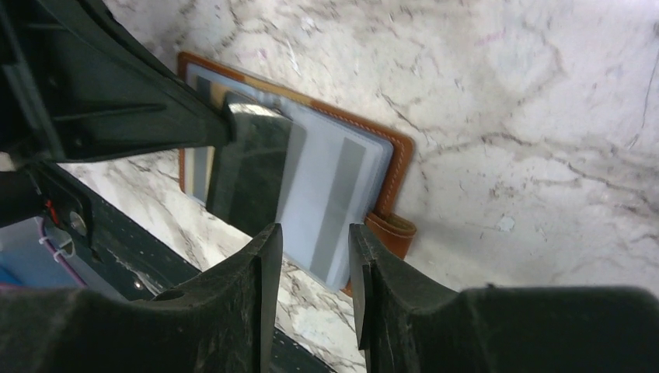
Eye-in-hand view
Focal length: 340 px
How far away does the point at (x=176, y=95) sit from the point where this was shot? 0.172 m
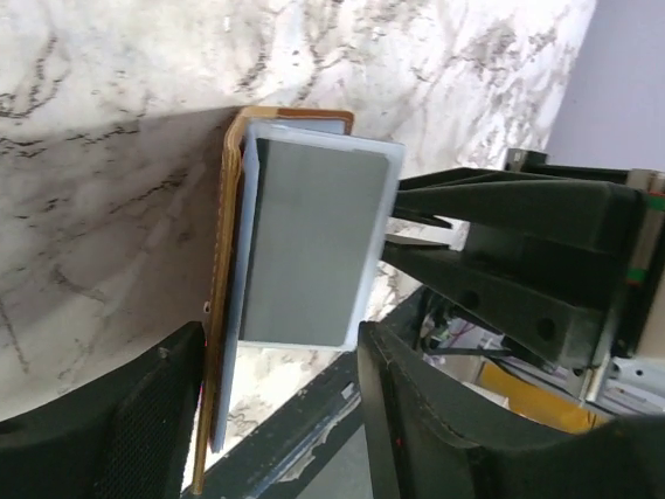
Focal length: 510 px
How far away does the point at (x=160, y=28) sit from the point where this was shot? 0.144 m
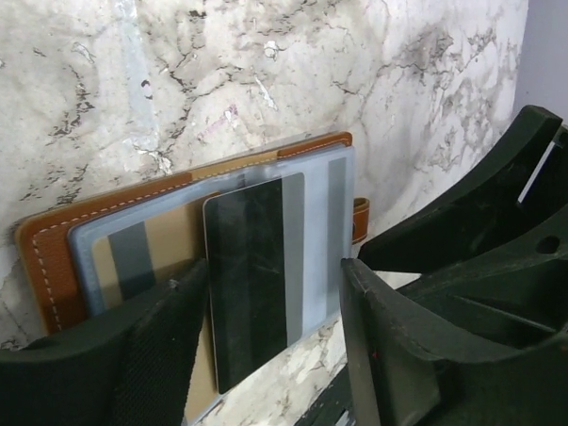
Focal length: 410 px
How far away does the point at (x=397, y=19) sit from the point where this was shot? 0.247 m
